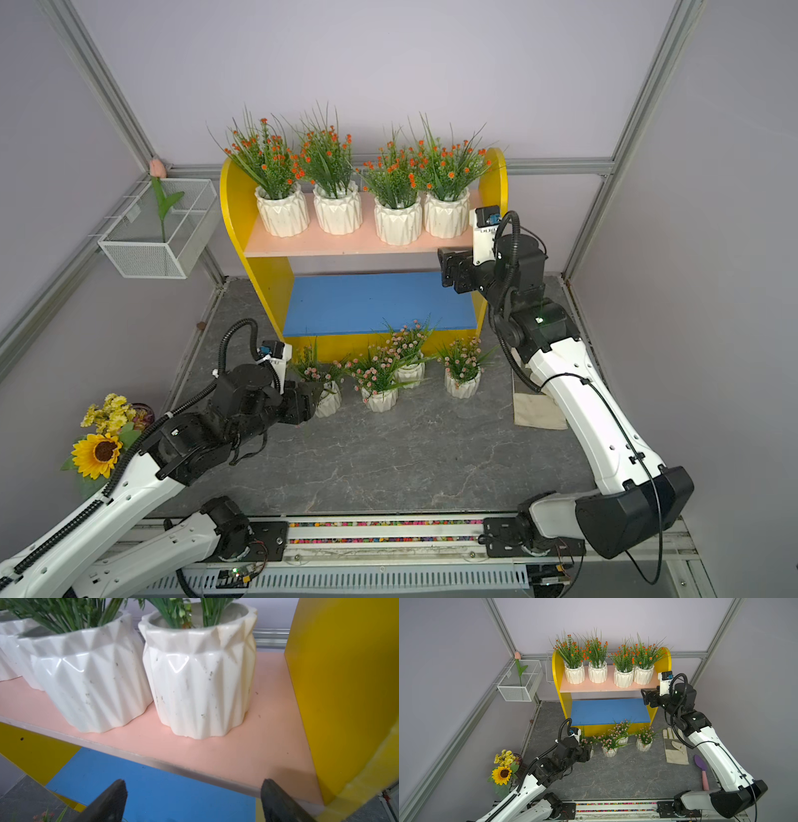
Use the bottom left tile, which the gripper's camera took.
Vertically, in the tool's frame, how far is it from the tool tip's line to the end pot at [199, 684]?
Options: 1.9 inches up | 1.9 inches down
1.9 inches up
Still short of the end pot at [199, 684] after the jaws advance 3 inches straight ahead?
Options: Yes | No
No
